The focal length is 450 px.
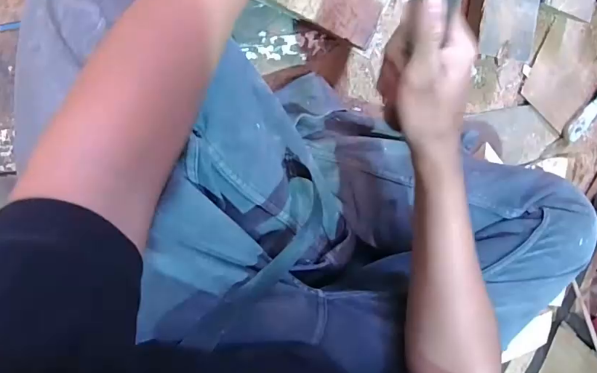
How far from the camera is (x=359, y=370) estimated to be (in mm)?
389

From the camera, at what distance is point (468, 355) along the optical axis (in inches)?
12.91

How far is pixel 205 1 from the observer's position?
0.721 ft

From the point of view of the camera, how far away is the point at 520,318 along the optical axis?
1.440ft

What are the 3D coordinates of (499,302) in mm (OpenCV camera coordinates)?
(213, 131, 434)

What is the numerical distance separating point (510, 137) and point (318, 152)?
35.1cm

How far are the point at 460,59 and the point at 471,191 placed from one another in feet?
0.60

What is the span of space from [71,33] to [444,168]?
0.913 feet

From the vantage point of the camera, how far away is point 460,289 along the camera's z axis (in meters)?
0.33

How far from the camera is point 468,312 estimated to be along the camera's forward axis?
33.3 cm

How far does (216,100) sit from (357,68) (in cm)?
25.2

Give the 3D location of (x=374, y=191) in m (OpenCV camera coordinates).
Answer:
(0.082, 0.006, 0.476)

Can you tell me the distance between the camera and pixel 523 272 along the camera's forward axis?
1.392 ft

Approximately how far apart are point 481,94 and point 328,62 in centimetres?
24.2

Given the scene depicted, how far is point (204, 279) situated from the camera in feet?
1.09

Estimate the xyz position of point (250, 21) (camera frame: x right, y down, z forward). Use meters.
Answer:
(-0.056, -0.187, 0.482)

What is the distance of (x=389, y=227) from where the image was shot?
0.48 m

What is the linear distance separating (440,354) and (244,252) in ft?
0.59
